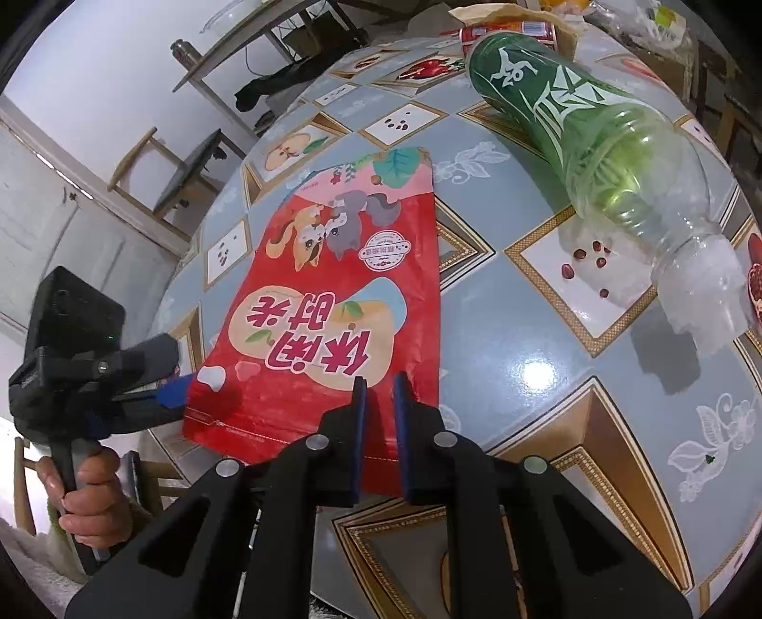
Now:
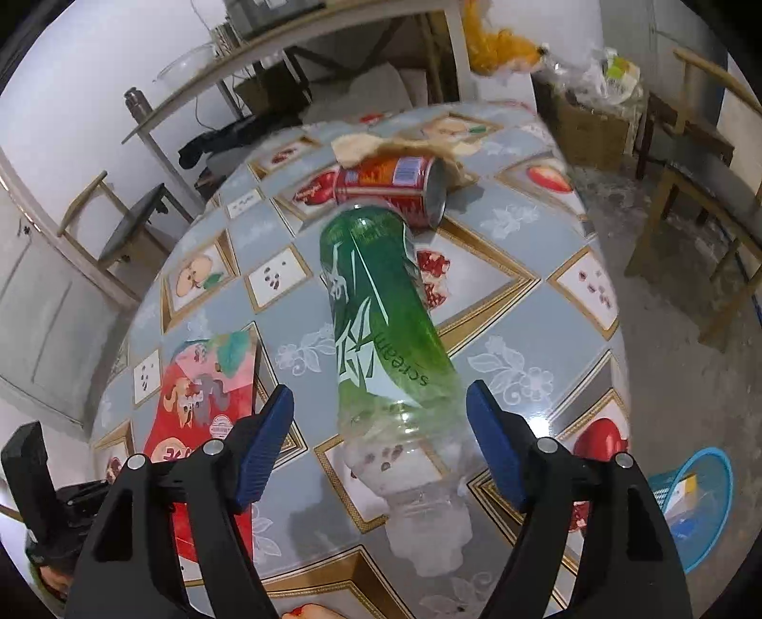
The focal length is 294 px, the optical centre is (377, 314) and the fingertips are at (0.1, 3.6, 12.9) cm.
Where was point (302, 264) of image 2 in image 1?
[431, 110]
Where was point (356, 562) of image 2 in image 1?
[589, 408]
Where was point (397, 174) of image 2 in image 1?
[525, 28]
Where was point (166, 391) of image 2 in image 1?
[273, 235]
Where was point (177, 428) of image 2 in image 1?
[290, 273]
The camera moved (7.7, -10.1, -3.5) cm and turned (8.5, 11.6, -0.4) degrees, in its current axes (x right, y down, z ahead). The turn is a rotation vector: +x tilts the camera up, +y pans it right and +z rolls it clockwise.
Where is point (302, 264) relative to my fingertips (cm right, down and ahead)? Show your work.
Match in image 1: (431, 110)
Lens distortion: too large to triangulate
Depth ≈ 28.1 cm
Right of the camera ≈ -7.4 cm
Down from the camera ≈ -5.0 cm
From the fingertips = (right, down, depth) − fingertips = (-7.4, -5.0, 28.1) − (0.1, 3.6, 12.9) = (-7.5, -8.6, 15.2) cm
Between the fingers? no
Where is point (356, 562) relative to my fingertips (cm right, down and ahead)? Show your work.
Match in image 1: (589, 408)
Lens distortion: too large to triangulate
Depth ≈ 13.2 cm
Right of the camera ≈ -1.3 cm
Down from the camera ≈ 15.2 cm
From the fingertips = (right, down, depth) − fingertips = (-1.3, 15.2, 13.2) − (0.1, 3.6, 12.9) = (-1.4, 11.6, 0.3) cm
Between the fingers? no
